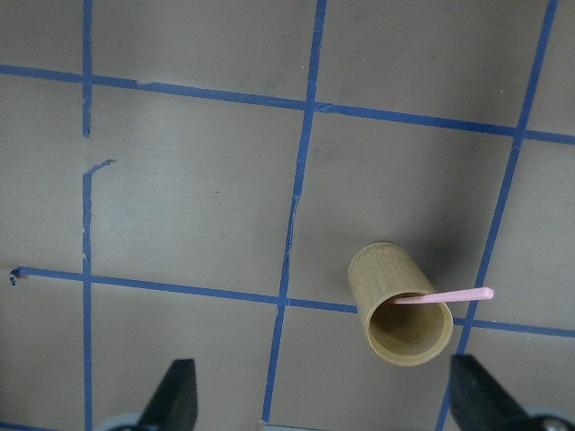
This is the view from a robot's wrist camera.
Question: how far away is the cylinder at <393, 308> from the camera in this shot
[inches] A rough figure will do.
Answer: 19 inches

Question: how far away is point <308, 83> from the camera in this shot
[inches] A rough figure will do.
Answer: 18 inches

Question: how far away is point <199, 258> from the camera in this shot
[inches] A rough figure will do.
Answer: 20 inches

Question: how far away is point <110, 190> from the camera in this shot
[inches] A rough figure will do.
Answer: 19 inches

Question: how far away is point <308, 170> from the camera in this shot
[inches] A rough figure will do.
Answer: 19 inches

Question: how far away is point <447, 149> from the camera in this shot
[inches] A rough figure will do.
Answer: 19 inches

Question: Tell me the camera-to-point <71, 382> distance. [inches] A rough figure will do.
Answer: 22 inches

